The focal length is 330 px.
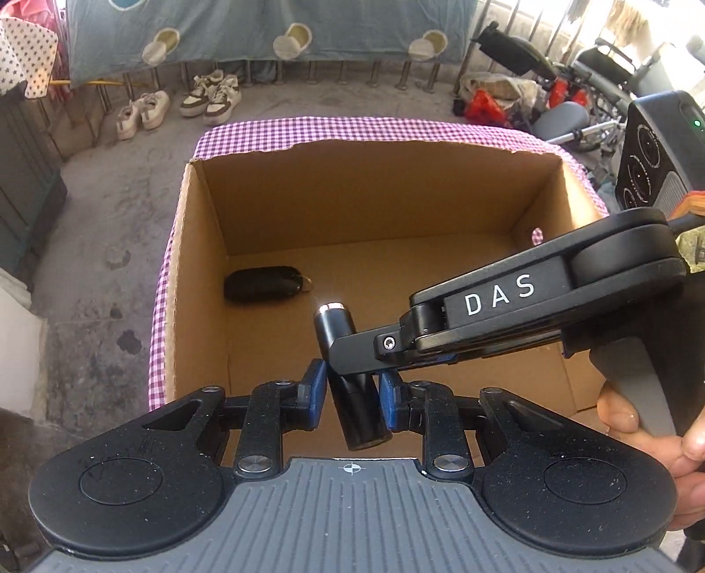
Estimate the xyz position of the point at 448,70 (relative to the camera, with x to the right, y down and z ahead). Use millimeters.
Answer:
(452, -1051, 1280)

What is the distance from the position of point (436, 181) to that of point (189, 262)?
186 mm

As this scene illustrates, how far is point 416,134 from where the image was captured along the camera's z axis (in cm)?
39.6

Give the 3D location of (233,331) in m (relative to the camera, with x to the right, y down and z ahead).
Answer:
(-0.092, 0.031, 0.239)

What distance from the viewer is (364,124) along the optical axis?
0.393 meters

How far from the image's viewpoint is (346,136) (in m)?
0.376

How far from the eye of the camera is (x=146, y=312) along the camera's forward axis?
2.289 feet

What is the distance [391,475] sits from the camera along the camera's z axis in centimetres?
6.1

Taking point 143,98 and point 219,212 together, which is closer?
point 219,212

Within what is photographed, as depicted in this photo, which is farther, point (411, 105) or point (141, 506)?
point (411, 105)

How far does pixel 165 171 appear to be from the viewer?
92.0 centimetres

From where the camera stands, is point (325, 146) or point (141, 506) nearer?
point (141, 506)

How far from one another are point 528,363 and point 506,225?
14.0cm

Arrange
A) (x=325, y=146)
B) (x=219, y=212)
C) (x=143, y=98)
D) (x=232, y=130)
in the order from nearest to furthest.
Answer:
1. (x=325, y=146)
2. (x=219, y=212)
3. (x=232, y=130)
4. (x=143, y=98)

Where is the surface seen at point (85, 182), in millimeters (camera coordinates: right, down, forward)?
(-986, -395, 867)

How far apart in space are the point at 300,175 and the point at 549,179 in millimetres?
219

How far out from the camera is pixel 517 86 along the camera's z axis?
1100mm

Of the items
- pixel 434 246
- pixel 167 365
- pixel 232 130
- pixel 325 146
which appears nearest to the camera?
pixel 167 365

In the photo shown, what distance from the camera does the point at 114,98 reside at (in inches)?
40.83

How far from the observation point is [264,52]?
105.0cm

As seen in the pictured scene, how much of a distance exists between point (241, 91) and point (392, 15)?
708 millimetres

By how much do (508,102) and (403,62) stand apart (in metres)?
0.495

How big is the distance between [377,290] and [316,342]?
6.7 centimetres
